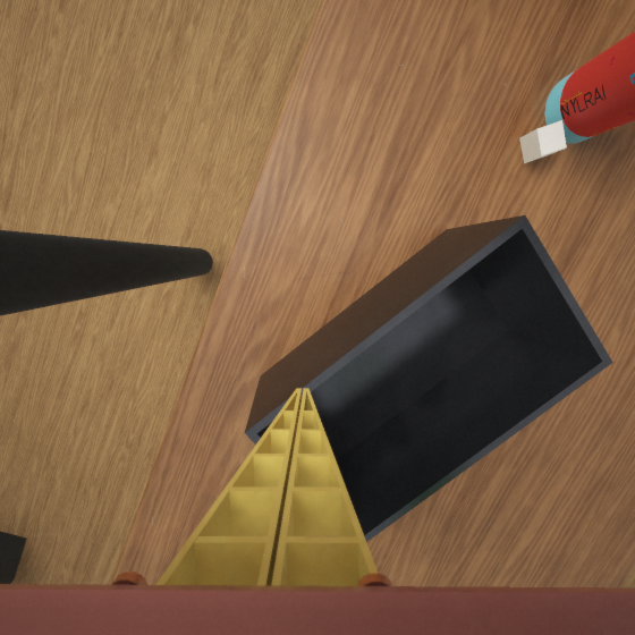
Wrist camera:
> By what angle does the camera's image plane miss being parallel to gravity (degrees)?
78 degrees
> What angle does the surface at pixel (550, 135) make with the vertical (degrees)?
90 degrees
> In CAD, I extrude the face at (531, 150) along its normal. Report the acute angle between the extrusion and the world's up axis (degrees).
90 degrees
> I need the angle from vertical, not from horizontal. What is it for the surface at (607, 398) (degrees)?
90 degrees
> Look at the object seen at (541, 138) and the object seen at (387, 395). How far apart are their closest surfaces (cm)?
8.2 cm
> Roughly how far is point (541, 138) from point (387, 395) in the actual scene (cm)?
23.9 cm
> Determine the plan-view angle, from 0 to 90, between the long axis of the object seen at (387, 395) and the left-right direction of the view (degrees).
38 degrees
